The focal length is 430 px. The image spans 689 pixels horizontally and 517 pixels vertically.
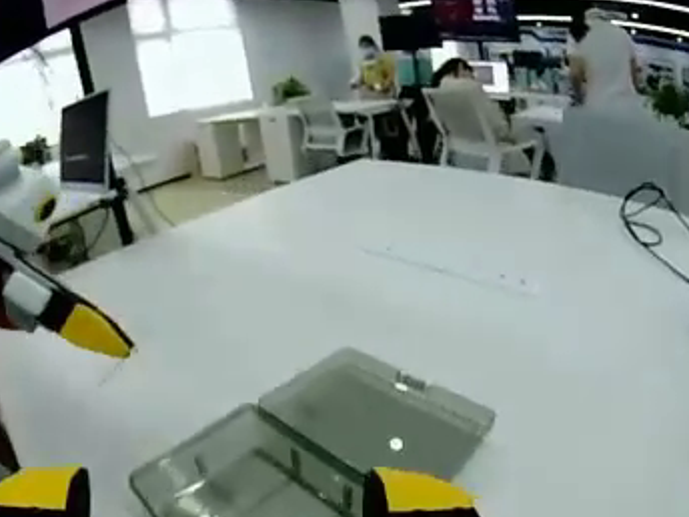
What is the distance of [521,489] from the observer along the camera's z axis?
273 millimetres

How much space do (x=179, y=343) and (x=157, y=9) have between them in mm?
5643

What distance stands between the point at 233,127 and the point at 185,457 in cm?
518.4

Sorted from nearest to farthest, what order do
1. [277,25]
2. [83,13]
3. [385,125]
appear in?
[83,13]
[385,125]
[277,25]

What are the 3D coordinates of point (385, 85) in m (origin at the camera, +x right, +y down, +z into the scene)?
(0.518, -1.824, 4.275)

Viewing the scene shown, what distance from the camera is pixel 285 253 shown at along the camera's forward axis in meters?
0.720

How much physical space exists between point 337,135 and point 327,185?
9.088 ft

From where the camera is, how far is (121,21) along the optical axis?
164.62 inches

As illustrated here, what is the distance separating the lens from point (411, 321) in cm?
50.4

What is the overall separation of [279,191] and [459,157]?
149.9 cm

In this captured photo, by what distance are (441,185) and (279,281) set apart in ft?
1.960

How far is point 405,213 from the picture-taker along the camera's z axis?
870 millimetres

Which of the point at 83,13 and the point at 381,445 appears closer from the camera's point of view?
the point at 381,445

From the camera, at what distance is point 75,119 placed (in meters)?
0.907

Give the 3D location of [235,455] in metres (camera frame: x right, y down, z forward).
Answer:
(-0.083, 0.162, 0.312)

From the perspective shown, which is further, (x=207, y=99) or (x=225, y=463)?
(x=207, y=99)

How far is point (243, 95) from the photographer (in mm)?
5601

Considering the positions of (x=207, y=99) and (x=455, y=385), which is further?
(x=207, y=99)

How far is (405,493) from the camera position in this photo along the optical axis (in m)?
0.090

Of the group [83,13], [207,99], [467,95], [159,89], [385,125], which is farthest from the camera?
[207,99]

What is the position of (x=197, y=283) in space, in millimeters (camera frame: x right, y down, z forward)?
(-229, 39, 634)

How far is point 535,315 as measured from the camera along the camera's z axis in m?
0.491

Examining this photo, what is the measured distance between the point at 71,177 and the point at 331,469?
104.5 cm
